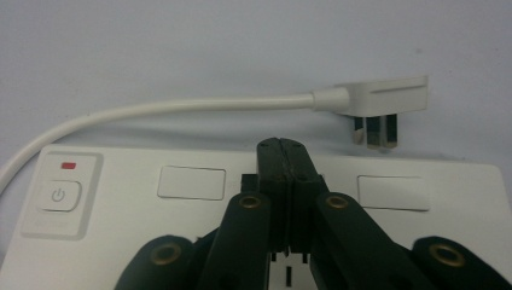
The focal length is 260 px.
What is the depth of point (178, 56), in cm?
17.0
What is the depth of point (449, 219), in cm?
10.9
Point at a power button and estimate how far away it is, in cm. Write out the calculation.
Position in the image: (59, 193)
Edge pixels: (39, 196), (79, 196)
Size in pixels = 79 - 39 = 40 px
Real size ≈ 1.8 cm
Depth = focal length · real size / size in pixels = 260 · 1.8 / 40 = 11.7 cm
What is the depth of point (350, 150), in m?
0.15
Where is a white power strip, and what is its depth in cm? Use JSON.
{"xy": [151, 193], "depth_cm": 11.7}
